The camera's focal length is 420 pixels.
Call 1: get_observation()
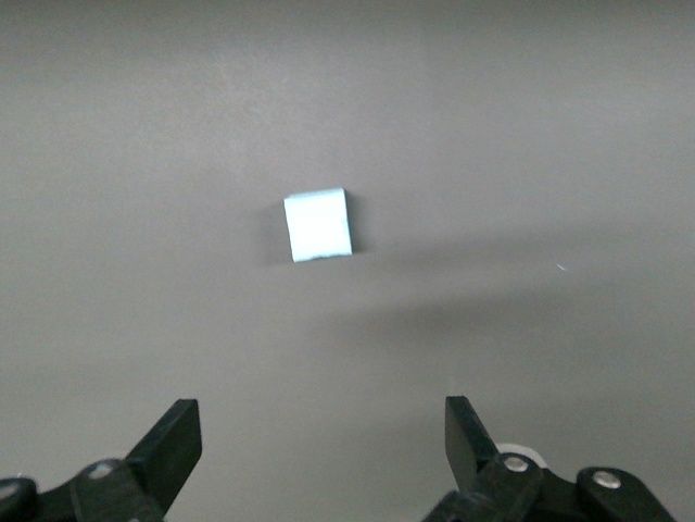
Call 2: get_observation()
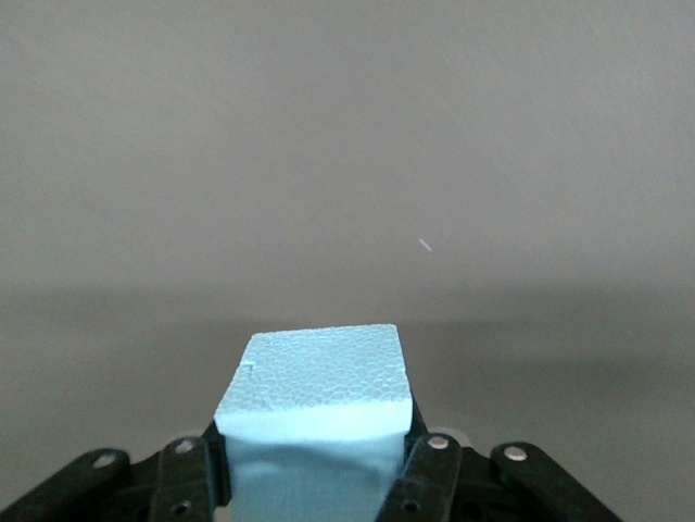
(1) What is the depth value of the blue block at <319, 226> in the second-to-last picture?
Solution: 417 mm.
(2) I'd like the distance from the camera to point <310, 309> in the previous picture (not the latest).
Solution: 492 mm.
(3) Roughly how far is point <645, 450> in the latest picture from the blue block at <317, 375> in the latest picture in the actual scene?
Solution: 327 mm.
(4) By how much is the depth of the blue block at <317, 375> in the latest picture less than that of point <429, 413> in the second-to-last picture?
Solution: 387 mm.
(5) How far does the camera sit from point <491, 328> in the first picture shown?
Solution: 497 mm.
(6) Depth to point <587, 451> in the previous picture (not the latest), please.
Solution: 534 mm.
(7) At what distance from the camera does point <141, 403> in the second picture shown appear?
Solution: 323 mm.
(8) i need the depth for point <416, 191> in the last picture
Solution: 290 mm.
